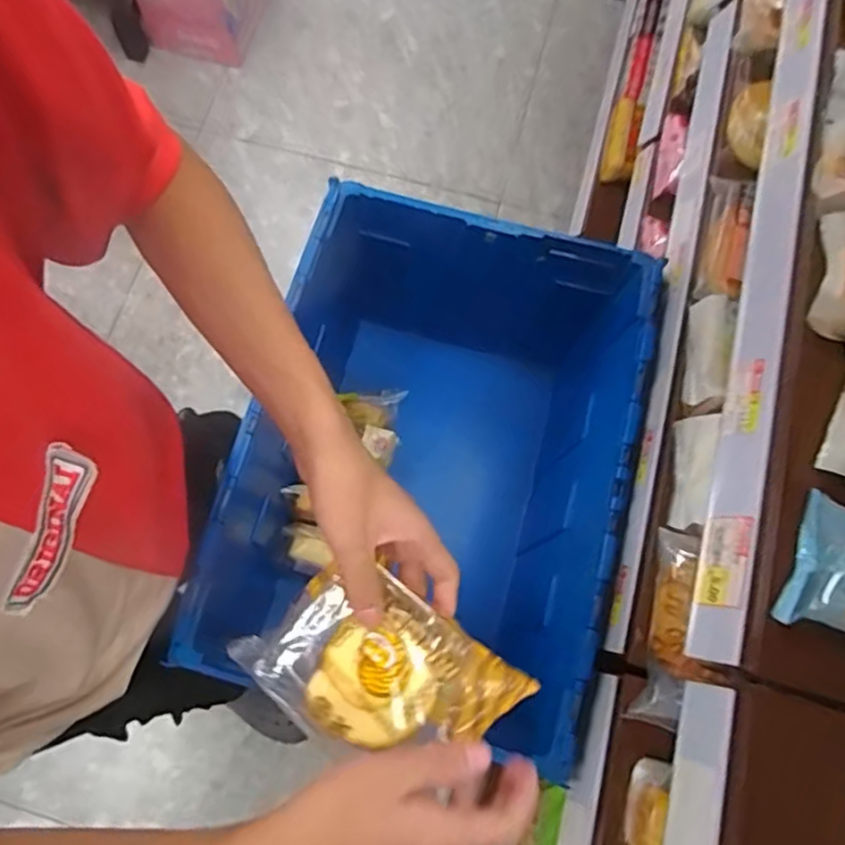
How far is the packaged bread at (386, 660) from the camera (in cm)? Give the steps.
Edge pixels: (229, 646), (538, 690)
Actual span ≈ 20.1 cm
Span in pixels = √((538 - 229)² + (690 - 646)²) = 312 px
Focal length ≈ 680 px
Depth = focal length × actual span / span in pixels = 680 × 20.1 / 312 = 43.8 cm
